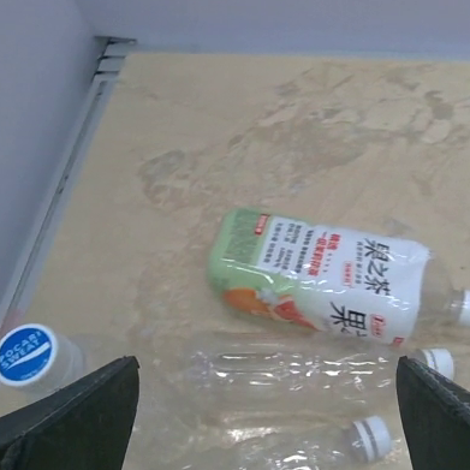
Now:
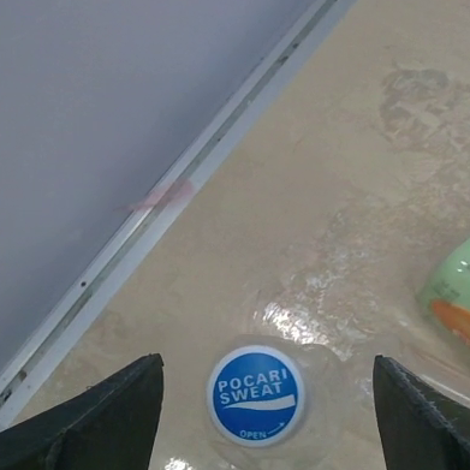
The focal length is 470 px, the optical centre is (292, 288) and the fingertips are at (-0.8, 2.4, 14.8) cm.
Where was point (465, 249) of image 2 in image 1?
[217, 249]
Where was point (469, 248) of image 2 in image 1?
[219, 247]
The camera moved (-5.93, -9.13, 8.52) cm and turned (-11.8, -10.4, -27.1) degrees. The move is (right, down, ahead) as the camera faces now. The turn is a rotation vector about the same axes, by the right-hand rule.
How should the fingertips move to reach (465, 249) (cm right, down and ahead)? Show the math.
In image 1: (217, 249)
Lens distortion: small
Corrected for the turn = (217, 249) rotated by (11.8, 10.4, 27.1) degrees = (349, 141)
Shift in x = 349 − 465 = -116 px
Pixels from centre = 349 − 292 = 57 px
Depth = (focal length × move right − pixels from centre × move ahead) ÷ shift = (470 × (-5.93) − 57 × 8.52) ÷ (-116) = (-2787.1 − 485.64) ÷ (-116) = -3272.74 ÷ (-116) = 28.2 cm
Right of the camera = (x − centre x) × depth ÷ focal length = (465 − 292) × 28.2 ÷ 470 = 10.4 cm
Down from the camera = (y − centre y) × depth ÷ focal length = (249 − 288) × 28.2 ÷ 470 = -2.3 cm
From the fingertips = (right, down, depth) − fingertips = (10.4, -2.3, 28.2) − (-0.8, 2.4, 14.8) = (11.2, -4.7, 13.4) cm
Between the fingers? no
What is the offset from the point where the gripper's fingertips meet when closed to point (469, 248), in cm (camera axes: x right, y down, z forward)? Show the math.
In image 1: (219, 247)
Lens distortion: small
Corrected for the turn = (219, 247) rotated by (11.8, 10.4, 27.1) degrees = (352, 140)
Shift in x = 352 − 469 = -117 px
Pixels from centre = 352 − 292 = 60 px
Depth = (focal length × move right − pixels from centre × move ahead) ÷ shift = (470 × (-5.93) − 60 × 8.52) ÷ (-117) = (-2787.1 − 511.2) ÷ (-117) = -3298.3 ÷ (-117) = 28.2 cm
Right of the camera = (x − centre x) × depth ÷ focal length = (469 − 292) × 28.2 ÷ 470 = 10.6 cm
Down from the camera = (y − centre y) × depth ÷ focal length = (248 − 288) × 28.2 ÷ 470 = -2.4 cm
From the fingertips = (right, down, depth) − fingertips = (10.6, -2.4, 28.2) − (-0.8, 2.4, 14.8) = (11.4, -4.8, 13.4) cm
Between the fingers? no
